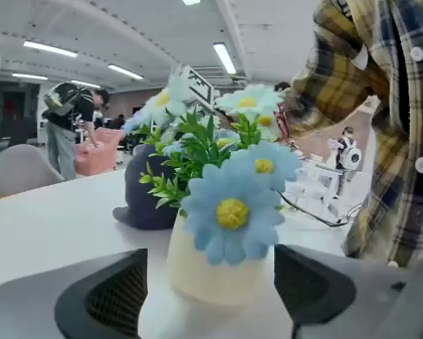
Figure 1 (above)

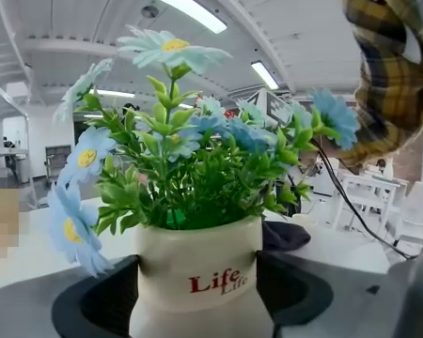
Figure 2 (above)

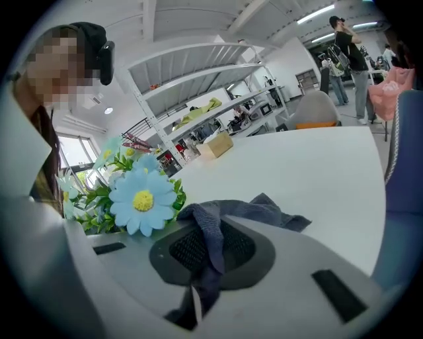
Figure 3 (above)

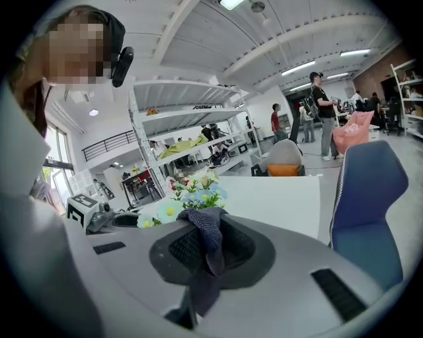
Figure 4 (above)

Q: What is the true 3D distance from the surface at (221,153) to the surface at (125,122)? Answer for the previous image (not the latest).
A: 8.14 metres.
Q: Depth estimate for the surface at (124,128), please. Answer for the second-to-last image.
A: 5.18 metres.
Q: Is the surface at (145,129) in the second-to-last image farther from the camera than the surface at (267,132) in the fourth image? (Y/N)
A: Y.
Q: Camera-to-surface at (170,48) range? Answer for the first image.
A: 3.03 metres.
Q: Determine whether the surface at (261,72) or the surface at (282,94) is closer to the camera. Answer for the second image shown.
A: The surface at (261,72).
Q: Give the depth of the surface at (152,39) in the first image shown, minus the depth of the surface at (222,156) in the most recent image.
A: 1.07 metres.
